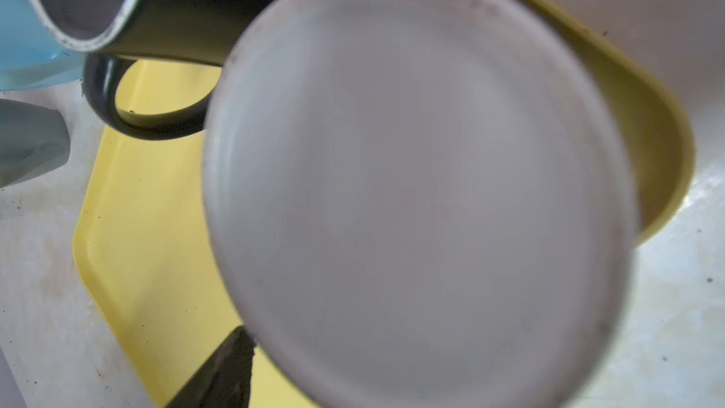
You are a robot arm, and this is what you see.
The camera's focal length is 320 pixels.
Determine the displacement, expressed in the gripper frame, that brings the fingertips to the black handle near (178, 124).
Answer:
8.7 cm to the left, then 3.5 cm up, then 7.7 cm forward
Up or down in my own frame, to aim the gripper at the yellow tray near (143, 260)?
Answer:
down
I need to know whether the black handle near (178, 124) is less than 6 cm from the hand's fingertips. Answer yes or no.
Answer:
no
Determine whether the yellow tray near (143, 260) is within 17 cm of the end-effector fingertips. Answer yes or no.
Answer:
no
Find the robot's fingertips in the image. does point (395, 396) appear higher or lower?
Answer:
lower
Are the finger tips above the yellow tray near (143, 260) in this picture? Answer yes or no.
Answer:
no
